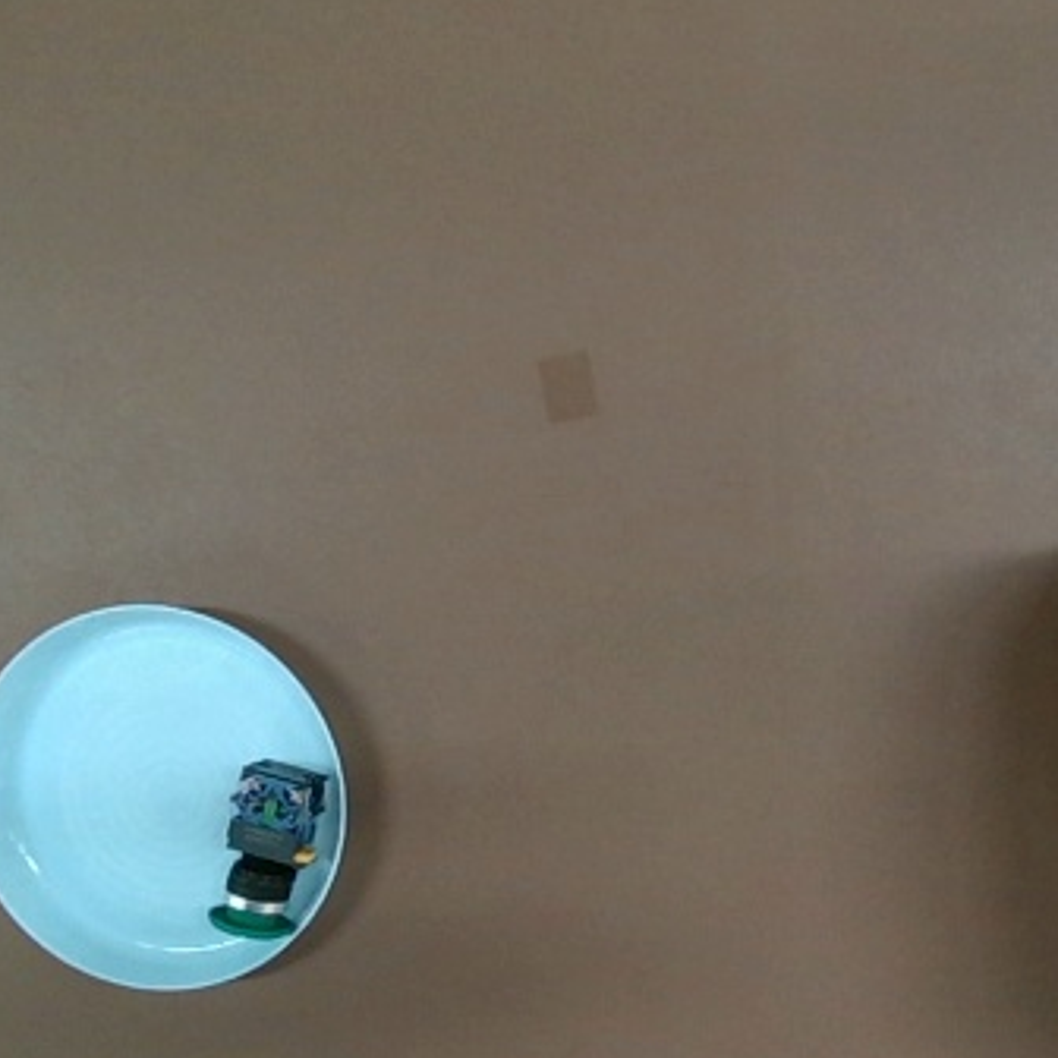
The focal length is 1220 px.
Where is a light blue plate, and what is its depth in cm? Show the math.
Position in the image: (118, 728)
Endpoints: (24, 928), (284, 667)
Apparent size = √((284 − 24)² + (928 − 667)²) = 368 px
Real size ≈ 18.4 cm
Distance = focal length × real size ÷ apparent size = 1220 × 18.4 ÷ 368 = 61.0 cm
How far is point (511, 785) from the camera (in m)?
0.583
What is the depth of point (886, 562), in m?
0.560
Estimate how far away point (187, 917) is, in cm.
59.8
